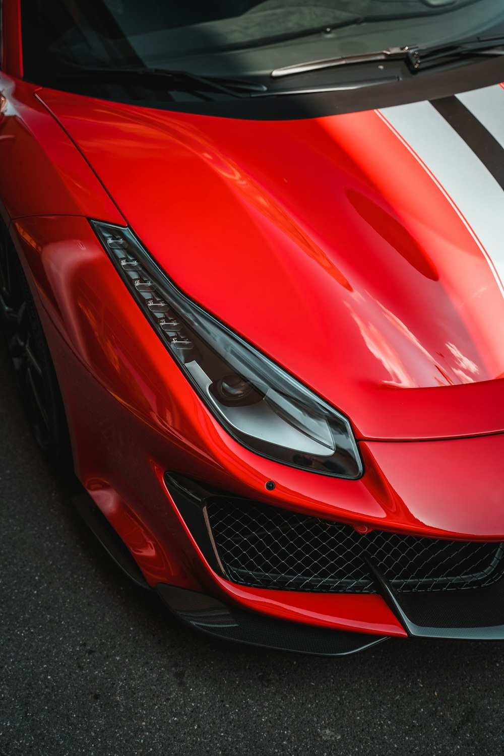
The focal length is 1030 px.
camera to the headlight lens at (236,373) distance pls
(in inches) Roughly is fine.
82 in
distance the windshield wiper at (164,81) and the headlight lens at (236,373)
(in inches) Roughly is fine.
36 in
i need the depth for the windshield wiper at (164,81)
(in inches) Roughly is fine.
102 in
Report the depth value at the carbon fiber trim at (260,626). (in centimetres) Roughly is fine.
215 cm
